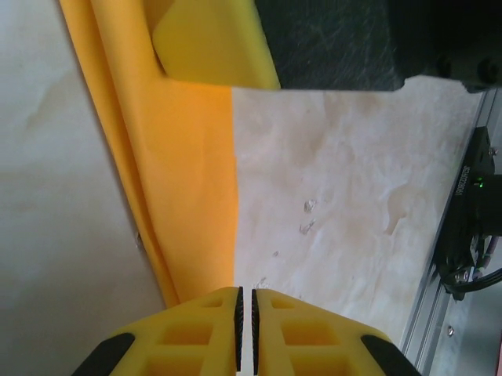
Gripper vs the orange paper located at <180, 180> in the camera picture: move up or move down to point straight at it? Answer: Up.
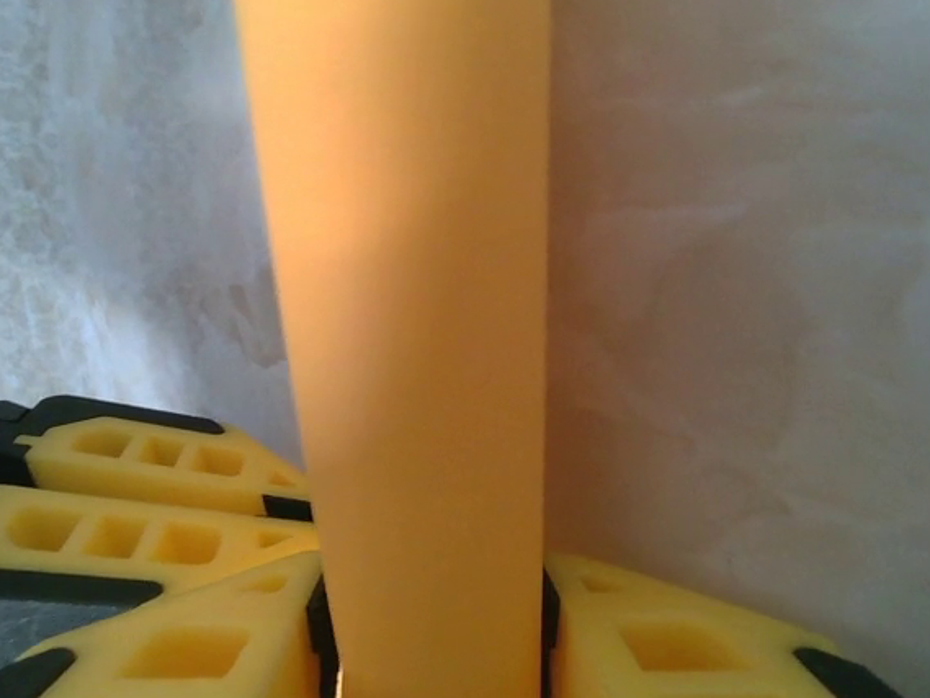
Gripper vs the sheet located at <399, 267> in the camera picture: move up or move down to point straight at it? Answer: Up.
